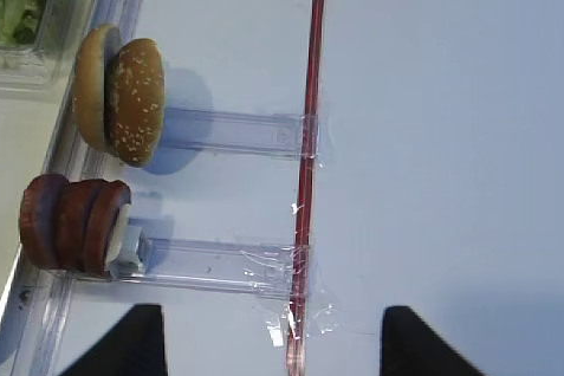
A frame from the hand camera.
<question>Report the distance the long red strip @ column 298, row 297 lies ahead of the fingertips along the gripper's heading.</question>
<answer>Approximately 0.252 m.</answer>
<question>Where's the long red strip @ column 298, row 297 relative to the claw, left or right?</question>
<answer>Right.</answer>
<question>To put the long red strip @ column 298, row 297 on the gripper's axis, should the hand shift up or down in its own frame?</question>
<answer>Down.</answer>
